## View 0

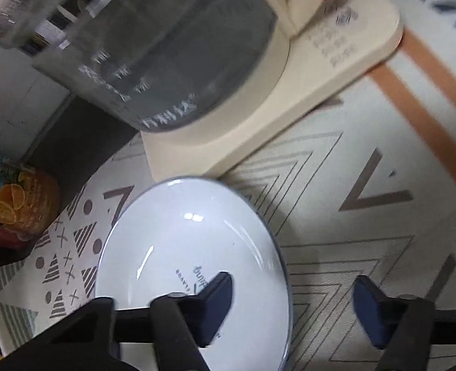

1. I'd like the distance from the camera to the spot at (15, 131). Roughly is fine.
36 centimeters
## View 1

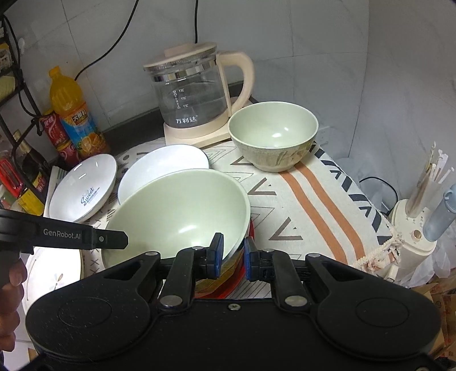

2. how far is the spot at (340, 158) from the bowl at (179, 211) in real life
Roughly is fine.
94 centimeters
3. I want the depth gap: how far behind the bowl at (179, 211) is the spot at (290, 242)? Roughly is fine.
4 centimeters
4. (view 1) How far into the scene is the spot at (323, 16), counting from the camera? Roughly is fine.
46 centimeters
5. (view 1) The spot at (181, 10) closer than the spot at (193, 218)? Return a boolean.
false
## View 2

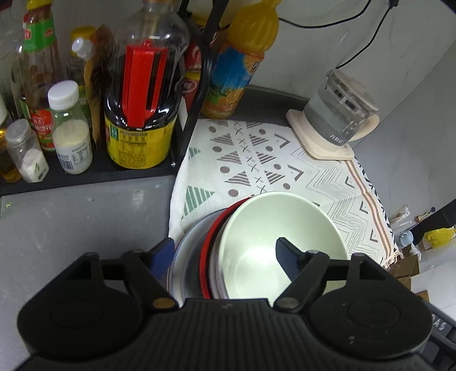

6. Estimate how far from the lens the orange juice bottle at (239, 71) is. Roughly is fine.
32 centimeters
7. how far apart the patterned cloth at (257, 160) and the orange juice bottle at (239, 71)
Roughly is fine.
17 centimeters
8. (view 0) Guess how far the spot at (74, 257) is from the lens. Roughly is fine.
34 centimeters
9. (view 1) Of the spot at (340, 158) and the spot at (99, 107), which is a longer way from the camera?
the spot at (340, 158)
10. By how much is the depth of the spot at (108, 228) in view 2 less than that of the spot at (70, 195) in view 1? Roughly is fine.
15 centimeters
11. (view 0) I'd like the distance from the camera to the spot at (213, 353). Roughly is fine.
21 centimeters
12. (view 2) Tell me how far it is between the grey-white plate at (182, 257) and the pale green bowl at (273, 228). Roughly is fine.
10 centimeters
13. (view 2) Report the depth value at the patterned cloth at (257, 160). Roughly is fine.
40 centimeters
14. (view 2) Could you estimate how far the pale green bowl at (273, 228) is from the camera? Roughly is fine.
21 centimeters
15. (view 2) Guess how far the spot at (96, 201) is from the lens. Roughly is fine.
25 centimeters
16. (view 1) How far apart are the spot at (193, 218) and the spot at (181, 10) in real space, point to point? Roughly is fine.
48 centimeters
